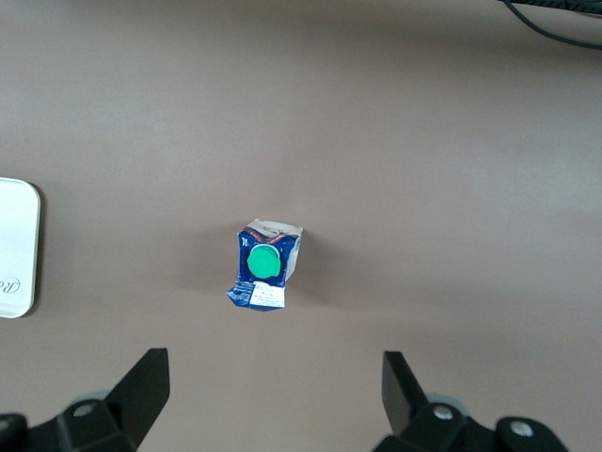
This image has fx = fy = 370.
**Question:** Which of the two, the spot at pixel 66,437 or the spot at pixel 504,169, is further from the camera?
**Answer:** The spot at pixel 504,169 is the more distant one.

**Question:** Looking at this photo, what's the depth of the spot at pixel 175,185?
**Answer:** Roughly 55.9 cm.

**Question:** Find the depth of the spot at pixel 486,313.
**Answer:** I'd estimate 56.4 cm.

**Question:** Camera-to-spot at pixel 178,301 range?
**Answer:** It's 57.6 cm away.

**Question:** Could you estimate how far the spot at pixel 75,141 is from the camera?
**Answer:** Its depth is about 55.6 cm.

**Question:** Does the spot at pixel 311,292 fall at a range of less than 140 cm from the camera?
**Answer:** Yes

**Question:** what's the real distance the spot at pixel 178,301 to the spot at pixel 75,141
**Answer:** 29.4 cm or so.

